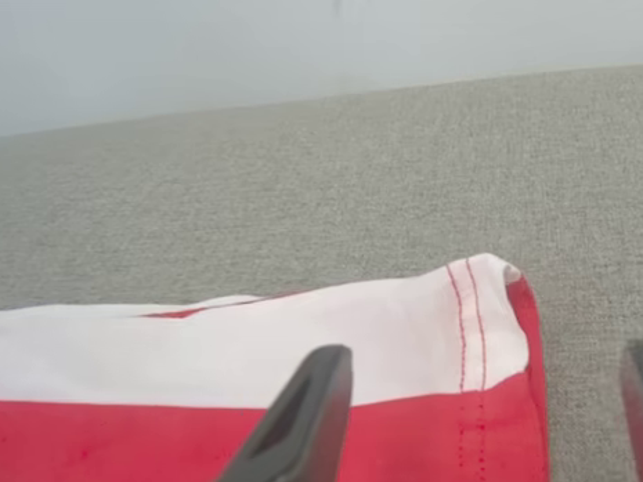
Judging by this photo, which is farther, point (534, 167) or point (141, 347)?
point (534, 167)

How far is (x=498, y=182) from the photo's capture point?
245mm

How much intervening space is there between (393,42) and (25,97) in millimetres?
286

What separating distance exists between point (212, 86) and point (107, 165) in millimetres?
217

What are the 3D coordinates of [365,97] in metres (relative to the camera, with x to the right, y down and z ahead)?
(0.024, -0.071, 0.358)

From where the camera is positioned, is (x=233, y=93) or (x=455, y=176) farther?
(x=233, y=93)

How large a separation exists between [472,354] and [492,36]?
14.03 inches

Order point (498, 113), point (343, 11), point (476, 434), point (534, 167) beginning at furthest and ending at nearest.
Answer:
1. point (343, 11)
2. point (498, 113)
3. point (534, 167)
4. point (476, 434)

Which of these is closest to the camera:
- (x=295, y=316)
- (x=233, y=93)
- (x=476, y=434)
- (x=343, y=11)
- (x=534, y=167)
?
(x=476, y=434)

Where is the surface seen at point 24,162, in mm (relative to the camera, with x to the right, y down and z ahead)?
(-139, -35, 383)

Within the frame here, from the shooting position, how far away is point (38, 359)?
0.710 ft

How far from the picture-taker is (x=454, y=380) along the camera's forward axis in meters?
0.168

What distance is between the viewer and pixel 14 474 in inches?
7.21

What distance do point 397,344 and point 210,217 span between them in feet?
0.398

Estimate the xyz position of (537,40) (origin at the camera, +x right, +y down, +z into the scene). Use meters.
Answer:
(0.146, -0.139, 0.465)

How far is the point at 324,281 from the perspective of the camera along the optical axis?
0.223 meters

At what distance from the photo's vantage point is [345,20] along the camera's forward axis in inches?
19.57

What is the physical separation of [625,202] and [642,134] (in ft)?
0.159

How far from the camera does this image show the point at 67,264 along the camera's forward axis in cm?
27.6

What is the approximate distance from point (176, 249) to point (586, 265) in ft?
0.482

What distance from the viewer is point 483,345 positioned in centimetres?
16.9

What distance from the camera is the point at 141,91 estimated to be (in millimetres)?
570

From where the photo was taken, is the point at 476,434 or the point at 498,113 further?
the point at 498,113
